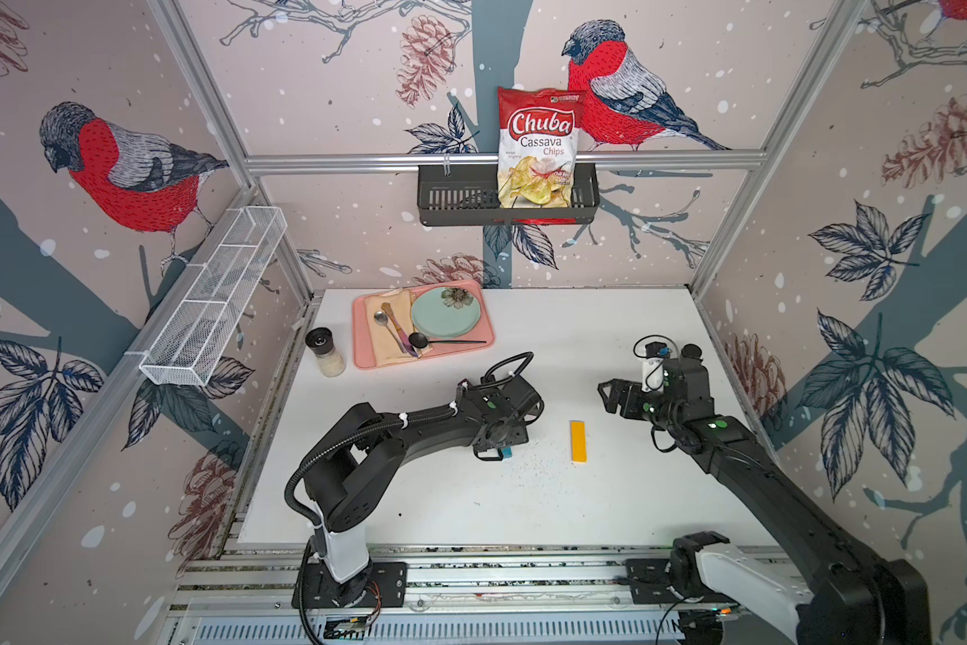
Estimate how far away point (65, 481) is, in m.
0.517
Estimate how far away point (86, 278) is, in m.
0.593
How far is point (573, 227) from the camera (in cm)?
112.0
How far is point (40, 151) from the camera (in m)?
0.536
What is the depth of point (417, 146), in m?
0.949
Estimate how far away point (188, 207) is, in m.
0.801
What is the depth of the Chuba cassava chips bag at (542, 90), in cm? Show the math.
Edges: (498, 86), (585, 93)
Real size ~ 18.2 cm
Size in pixels = sqrt((585 - 498)**2 + (93 - 86)**2) = 87 px
Focal length ~ 410 px
Distance from the camera = focal length * real size / size in pixels = 410 * 18.2 / 87 = 85.8 cm
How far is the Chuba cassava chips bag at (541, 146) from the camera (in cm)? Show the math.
Edges: (541, 86), (541, 206)
Real size ~ 24.0 cm
Size in pixels = 206 - 86 = 120 px
Distance from the camera = focal length * real size / size in pixels = 410 * 24.0 / 120 = 82.0 cm
